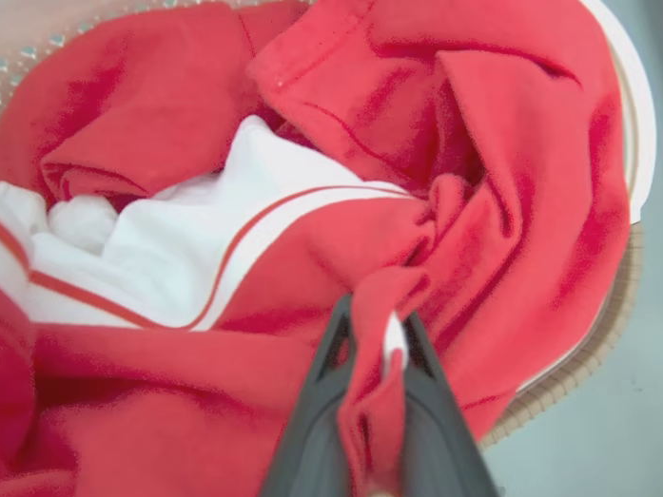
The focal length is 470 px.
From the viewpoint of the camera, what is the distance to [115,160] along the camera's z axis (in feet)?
0.68

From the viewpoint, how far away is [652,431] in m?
0.38

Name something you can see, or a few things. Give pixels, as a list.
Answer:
- clothing [478,99]

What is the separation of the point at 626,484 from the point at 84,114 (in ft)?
1.57

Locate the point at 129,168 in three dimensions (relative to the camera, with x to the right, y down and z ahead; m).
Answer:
(-0.086, -0.034, 0.205)

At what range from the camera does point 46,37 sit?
21.2 centimetres

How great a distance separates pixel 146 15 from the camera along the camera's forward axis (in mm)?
223

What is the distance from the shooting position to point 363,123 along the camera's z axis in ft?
0.52

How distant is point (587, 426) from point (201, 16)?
0.40m

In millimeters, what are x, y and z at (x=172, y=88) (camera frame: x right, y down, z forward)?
(-71, -72, 216)

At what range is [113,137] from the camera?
0.21m

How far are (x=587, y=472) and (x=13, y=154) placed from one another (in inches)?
17.91

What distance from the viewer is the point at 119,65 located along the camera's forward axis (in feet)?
0.73

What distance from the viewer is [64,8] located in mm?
202

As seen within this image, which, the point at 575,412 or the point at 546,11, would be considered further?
the point at 575,412

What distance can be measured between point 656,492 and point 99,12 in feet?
1.74
